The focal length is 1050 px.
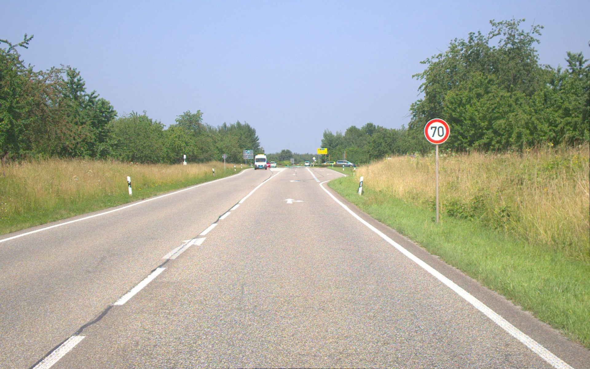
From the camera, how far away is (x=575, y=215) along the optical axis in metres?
18.2

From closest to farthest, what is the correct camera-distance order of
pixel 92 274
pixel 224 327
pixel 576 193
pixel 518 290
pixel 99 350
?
pixel 99 350, pixel 224 327, pixel 518 290, pixel 92 274, pixel 576 193

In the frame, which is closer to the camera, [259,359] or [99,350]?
[259,359]

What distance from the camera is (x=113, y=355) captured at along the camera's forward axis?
28.3ft

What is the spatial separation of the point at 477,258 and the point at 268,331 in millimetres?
6216

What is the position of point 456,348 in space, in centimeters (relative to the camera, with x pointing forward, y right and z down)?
(885, 137, 140)

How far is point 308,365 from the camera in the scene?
321 inches

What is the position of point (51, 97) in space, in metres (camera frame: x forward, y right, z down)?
(70.04, -16.04, -5.48)

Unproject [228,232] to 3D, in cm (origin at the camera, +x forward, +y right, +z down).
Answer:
(2365, -145, 116)

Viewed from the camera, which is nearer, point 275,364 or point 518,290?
point 275,364

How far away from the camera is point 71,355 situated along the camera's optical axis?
8.60 meters

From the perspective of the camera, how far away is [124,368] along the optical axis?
8176 mm

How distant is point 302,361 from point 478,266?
7058 mm

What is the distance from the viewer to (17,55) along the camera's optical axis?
70926mm

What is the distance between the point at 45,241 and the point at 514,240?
9.20 meters

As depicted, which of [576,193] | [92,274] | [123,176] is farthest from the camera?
[123,176]

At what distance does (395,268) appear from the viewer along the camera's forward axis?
15479 millimetres

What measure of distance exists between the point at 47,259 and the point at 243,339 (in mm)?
8690

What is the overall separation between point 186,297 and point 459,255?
5886 mm

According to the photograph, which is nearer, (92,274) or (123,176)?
(92,274)

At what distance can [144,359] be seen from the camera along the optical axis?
841 centimetres

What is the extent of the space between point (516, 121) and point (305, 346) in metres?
59.7

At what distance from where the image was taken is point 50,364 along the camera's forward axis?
8188 millimetres
